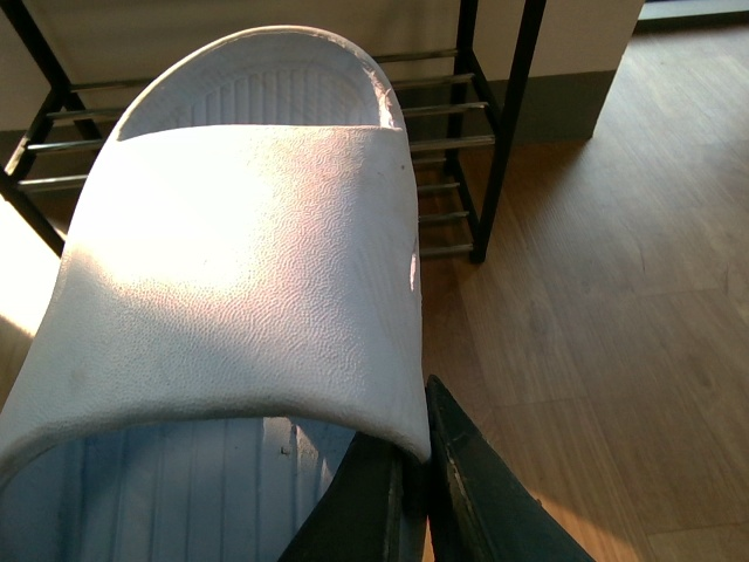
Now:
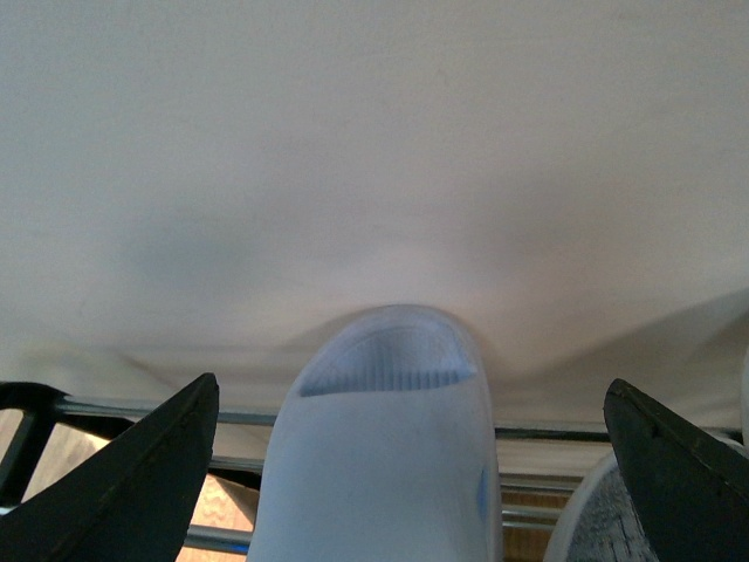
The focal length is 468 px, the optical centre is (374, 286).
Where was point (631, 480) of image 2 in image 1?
on the gripper
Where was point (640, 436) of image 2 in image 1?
on the gripper
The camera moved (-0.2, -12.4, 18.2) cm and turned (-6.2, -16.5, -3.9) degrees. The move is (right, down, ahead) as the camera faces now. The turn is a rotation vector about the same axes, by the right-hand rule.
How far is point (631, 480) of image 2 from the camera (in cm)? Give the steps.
Match in image 1: it moves with the camera, so can't triangulate
Depth by eye ≈ 8.9 cm
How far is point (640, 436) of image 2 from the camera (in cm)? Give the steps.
Match in image 1: it moves with the camera, so can't triangulate
Depth by eye ≈ 8.7 cm
